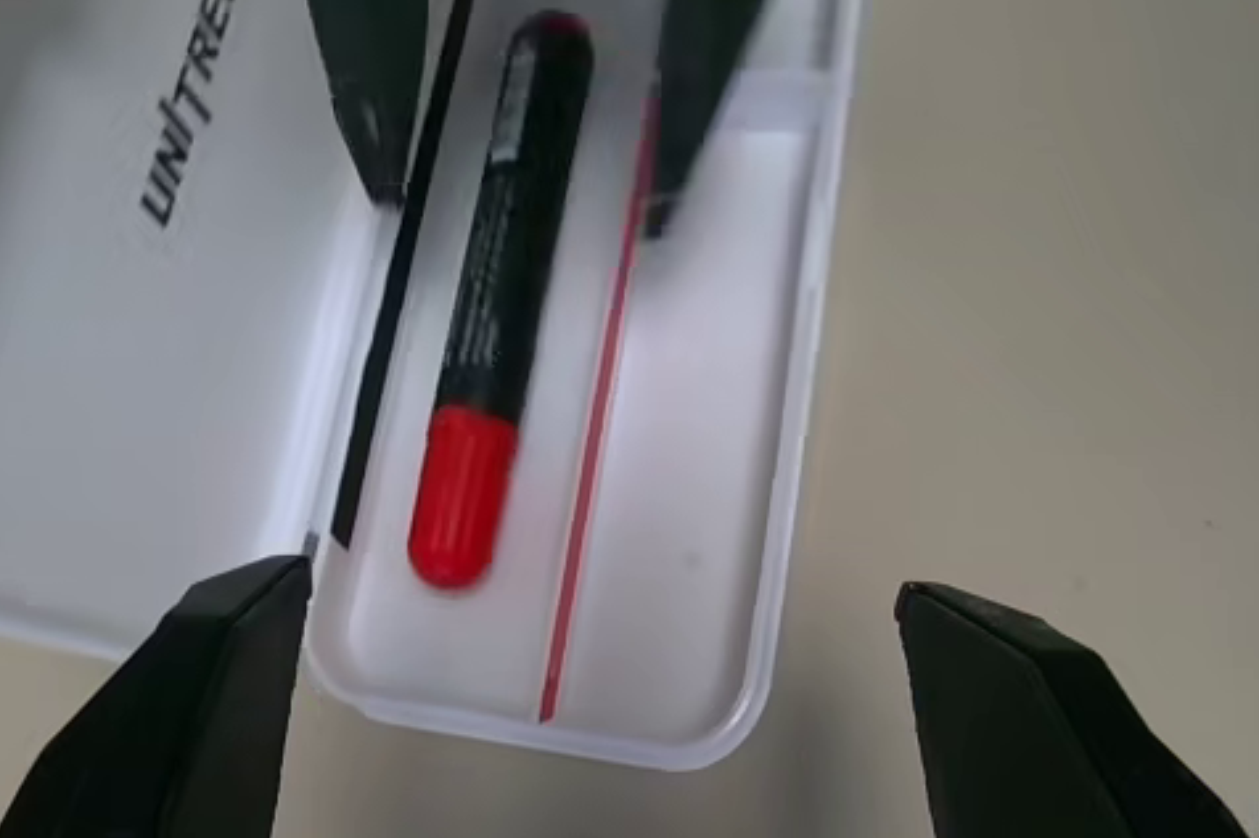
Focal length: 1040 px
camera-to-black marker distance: 21 cm.
